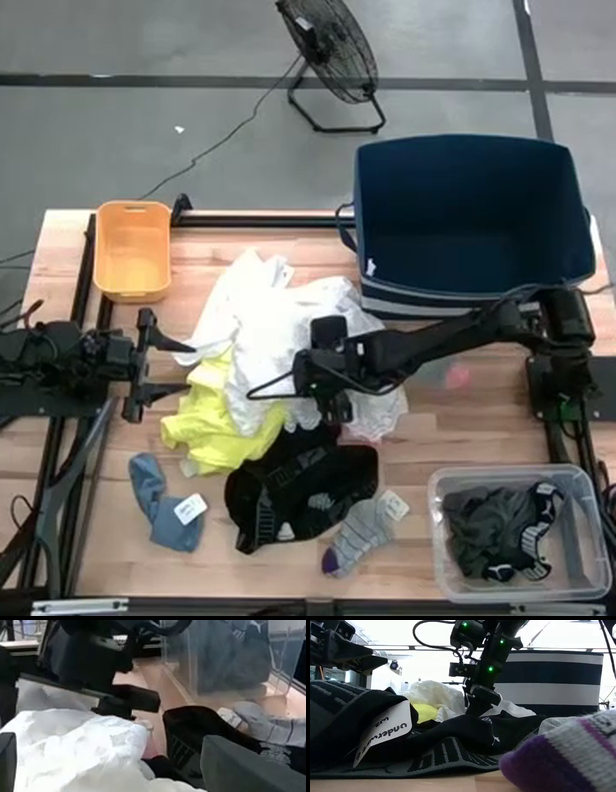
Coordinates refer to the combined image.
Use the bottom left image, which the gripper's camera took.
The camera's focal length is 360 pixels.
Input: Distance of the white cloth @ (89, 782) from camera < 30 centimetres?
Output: Yes
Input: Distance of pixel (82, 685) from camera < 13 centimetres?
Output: No
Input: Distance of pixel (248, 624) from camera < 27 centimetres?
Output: No
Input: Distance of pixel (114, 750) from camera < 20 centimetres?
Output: No
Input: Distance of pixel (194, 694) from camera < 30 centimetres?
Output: No
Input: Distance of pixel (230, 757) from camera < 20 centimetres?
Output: Yes
